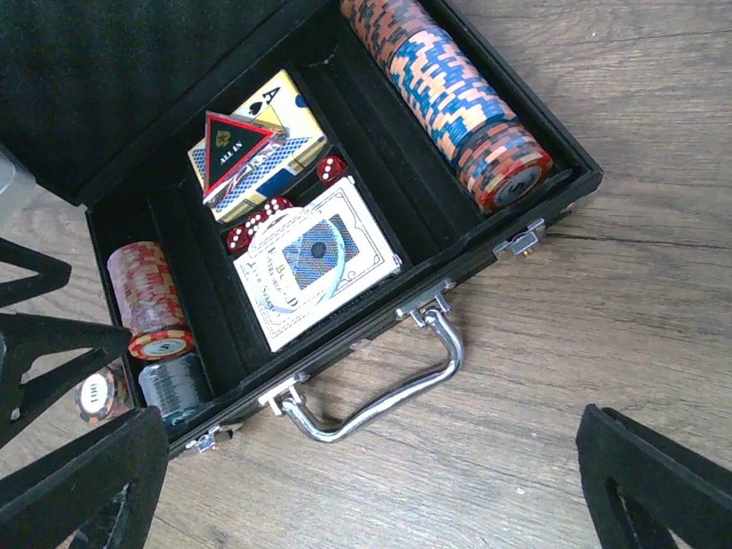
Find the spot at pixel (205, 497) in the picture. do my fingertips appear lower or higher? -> In the picture, the fingertips appear higher than the spot at pixel (205, 497).
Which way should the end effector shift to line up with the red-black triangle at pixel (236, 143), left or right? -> left
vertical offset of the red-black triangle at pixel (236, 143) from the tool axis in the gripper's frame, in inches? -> The up/down move of the end effector in its own frame that lines it up with the red-black triangle at pixel (236, 143) is 1.1 inches up.
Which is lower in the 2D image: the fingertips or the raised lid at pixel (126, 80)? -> In the 2D image, the fingertips appear lower than the raised lid at pixel (126, 80).
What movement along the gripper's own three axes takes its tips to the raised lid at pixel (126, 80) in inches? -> 6.4 inches left, 2.5 inches up and 9.6 inches forward from the fingertips.
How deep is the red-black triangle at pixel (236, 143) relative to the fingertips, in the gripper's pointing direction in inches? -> The red-black triangle at pixel (236, 143): 8.6 inches.
